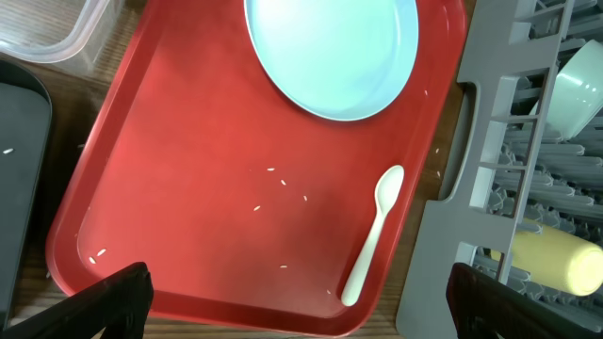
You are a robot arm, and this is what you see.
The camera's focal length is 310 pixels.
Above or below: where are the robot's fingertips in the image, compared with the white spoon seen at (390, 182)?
The robot's fingertips appear below the white spoon seen at (390, 182) in the image.
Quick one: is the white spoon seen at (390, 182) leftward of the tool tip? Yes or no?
no
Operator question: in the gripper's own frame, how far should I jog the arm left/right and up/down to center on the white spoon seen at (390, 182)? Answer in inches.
The alignment correction needed for the white spoon seen at (390, 182) in the tool frame is 3.8 in to the right and 3.4 in down.
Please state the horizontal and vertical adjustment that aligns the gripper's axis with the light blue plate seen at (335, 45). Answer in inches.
Shift 1.3 in to the right and 2.0 in up.
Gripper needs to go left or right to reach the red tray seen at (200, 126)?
left
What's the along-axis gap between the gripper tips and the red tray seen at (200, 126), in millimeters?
Looks like 168 mm.
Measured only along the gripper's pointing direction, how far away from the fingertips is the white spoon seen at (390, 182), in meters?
0.221 m.
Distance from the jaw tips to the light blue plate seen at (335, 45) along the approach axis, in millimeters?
Estimated 248 mm.
